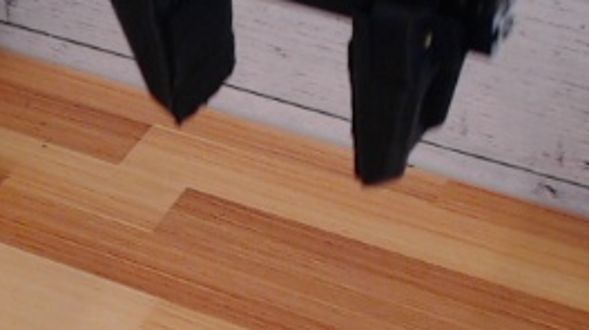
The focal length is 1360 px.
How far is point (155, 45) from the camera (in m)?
0.31
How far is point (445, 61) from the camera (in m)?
0.29
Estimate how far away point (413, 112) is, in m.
0.28
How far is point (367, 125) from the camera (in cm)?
28.9
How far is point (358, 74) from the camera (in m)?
0.28
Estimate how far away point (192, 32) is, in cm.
31.8
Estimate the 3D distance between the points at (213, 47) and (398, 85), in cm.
6.7
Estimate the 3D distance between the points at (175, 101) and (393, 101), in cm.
6.3
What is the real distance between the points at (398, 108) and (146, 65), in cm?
6.7
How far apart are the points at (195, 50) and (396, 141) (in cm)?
6.0
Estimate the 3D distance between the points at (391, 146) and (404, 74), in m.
0.02
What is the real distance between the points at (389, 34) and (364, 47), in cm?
0.8
